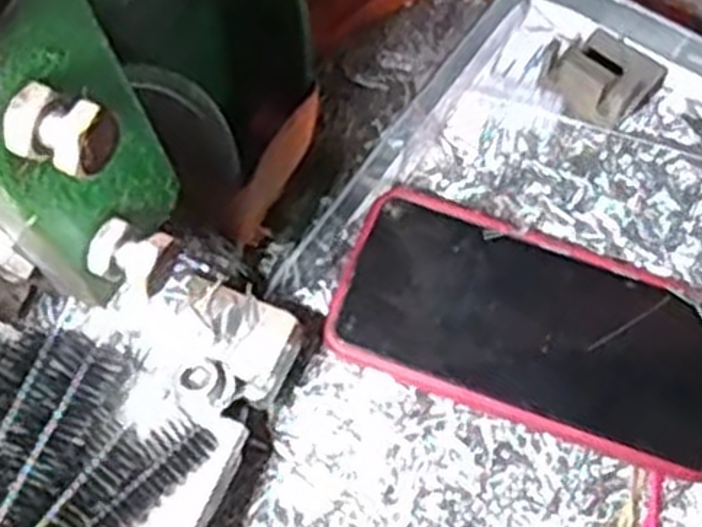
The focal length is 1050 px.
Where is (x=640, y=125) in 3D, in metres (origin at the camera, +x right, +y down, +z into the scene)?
(0.131, -0.062, 0.465)

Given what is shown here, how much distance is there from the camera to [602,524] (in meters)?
0.40

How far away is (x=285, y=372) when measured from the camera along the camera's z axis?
0.41 meters

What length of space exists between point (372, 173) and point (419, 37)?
96mm

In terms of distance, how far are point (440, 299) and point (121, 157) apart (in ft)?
0.62

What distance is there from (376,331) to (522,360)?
5.7 centimetres

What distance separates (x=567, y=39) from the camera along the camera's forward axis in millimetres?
489

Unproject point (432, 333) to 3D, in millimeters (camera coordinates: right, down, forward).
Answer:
(32, 27, 405)

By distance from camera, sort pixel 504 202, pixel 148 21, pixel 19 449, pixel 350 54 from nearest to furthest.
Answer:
1. pixel 19 449
2. pixel 148 21
3. pixel 504 202
4. pixel 350 54

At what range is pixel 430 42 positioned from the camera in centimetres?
49.9

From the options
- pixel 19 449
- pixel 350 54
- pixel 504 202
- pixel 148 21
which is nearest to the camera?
pixel 19 449

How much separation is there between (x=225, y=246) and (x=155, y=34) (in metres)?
0.09

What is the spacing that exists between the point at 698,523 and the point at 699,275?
0.336 feet

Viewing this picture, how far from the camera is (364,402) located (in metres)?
0.41

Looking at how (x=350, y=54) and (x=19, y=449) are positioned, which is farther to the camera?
(x=350, y=54)

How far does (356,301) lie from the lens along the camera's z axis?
0.41 m

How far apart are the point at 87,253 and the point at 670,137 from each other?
11.76 inches

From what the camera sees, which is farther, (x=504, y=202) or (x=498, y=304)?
(x=504, y=202)

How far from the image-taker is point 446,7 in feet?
1.66

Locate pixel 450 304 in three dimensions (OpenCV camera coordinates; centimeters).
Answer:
(3.9, 1.6, 41.1)

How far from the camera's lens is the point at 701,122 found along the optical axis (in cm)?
46.4

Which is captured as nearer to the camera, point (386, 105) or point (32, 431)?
point (32, 431)

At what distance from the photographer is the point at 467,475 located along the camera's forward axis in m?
0.40
